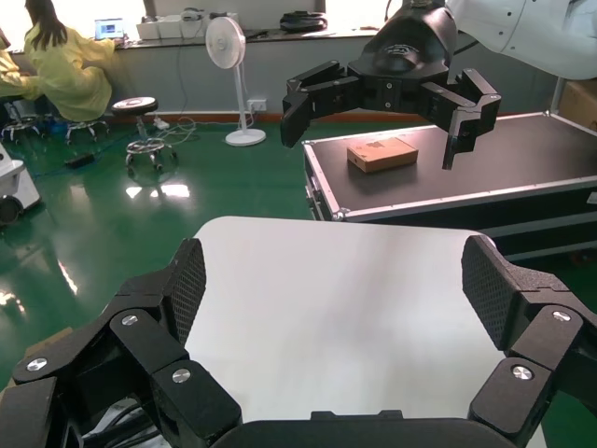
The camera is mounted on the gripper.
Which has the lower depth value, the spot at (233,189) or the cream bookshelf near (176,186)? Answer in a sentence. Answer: I don't see a cream bookshelf.
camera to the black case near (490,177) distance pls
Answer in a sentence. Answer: From where the picture was taken, the black case near (490,177) is about 1.5 m away.
